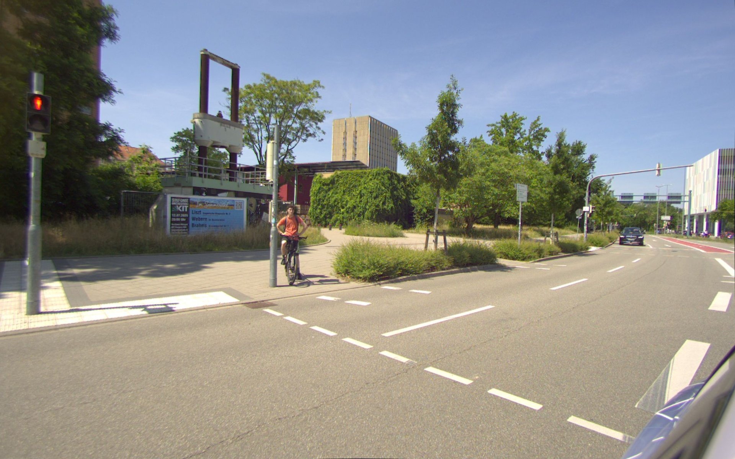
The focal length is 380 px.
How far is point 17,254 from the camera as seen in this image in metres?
10.3

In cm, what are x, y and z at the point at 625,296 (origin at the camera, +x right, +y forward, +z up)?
(572, 827, -149)

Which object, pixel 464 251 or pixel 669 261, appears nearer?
pixel 464 251

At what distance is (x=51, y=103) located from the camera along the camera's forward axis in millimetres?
5509

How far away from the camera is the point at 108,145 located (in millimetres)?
14515

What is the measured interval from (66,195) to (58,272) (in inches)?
539

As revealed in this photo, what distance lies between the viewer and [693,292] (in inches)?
354

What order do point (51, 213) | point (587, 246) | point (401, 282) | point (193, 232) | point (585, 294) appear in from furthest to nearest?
point (587, 246) → point (51, 213) → point (193, 232) → point (401, 282) → point (585, 294)

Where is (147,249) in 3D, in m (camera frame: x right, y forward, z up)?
(-6.93, 12.23, -0.74)

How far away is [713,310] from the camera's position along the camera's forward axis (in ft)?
22.9

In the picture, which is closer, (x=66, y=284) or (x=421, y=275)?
(x=66, y=284)

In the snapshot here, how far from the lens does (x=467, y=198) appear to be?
2948 centimetres

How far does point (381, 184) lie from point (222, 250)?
24882 mm

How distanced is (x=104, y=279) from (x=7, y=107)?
8199 millimetres

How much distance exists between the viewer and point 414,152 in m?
11.3

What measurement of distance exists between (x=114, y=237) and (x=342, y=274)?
771cm

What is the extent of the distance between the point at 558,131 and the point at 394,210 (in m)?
18.1

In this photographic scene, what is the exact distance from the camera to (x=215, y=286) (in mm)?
8144

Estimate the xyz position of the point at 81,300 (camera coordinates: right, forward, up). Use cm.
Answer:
(-481, 650, -125)

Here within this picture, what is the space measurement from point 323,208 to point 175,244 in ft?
87.8

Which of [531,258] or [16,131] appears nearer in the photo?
[16,131]

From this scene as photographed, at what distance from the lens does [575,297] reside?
817cm

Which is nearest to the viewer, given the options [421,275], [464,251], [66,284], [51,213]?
[66,284]
